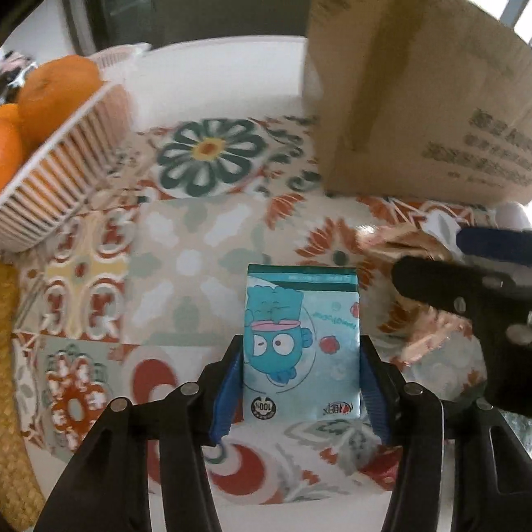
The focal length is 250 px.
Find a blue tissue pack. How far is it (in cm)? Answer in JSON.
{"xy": [302, 327], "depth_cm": 10.6}
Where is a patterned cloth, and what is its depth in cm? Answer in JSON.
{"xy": [133, 297], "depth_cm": 13.3}
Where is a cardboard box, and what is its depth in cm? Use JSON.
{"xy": [430, 99], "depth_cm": 8.7}
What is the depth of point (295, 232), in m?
0.16
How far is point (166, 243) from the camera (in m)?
0.15
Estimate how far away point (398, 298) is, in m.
0.15
